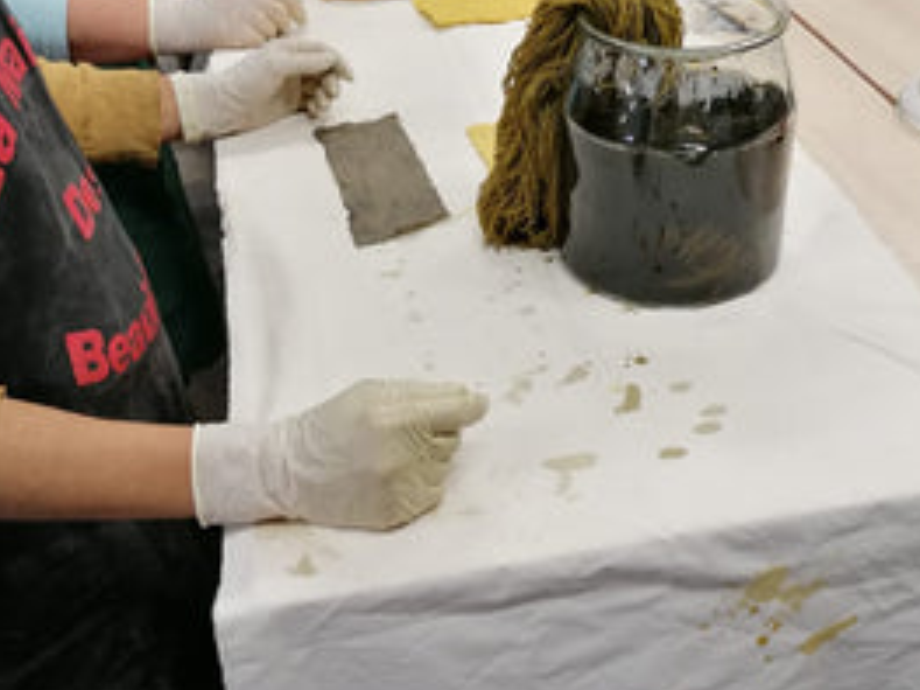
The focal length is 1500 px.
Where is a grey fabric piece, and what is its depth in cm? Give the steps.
Pixel: (379, 180)
Endpoints: (348, 127), (411, 229)
Span in pixels = sqrt((411 - 348)^2 + (229 - 127)^2) = 120 px
Actual span: about 10.0 cm
Distance from the camera = focal length * actual span / span in pixels = 1500 * 10.0 / 120 = 125.0 cm
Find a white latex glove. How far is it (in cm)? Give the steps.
Pixel: (337, 457)
Endpoints: (194, 488), (484, 411)
Span in pixels = sqrt((484 - 194)^2 + (488 - 411)^2) = 300 px
Actual span: about 18.6 cm
Distance from the camera = focal length * actual span / span in pixels = 1500 * 18.6 / 300 = 93.0 cm
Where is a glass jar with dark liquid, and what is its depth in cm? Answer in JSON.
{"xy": [683, 152], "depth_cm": 102.9}
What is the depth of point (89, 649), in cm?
108.9
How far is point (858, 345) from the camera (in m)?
1.04
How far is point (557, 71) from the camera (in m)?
1.10
